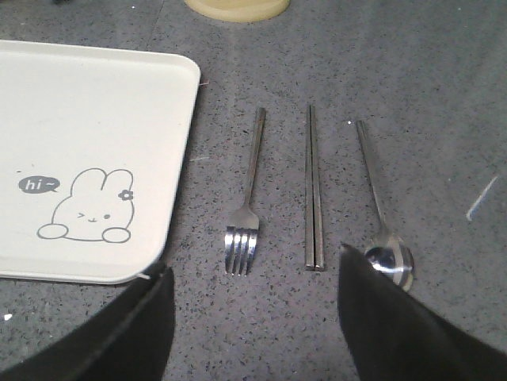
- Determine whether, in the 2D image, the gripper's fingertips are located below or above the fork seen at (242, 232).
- Below.
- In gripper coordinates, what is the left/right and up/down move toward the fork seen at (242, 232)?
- Left 11 millimeters, then down 72 millimeters.
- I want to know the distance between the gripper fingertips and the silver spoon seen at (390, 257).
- 209 millimeters.
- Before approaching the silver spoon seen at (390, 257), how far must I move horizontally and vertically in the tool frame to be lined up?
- Right 101 millimeters, then down 87 millimeters.
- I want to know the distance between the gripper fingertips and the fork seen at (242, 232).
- 185 millimeters.
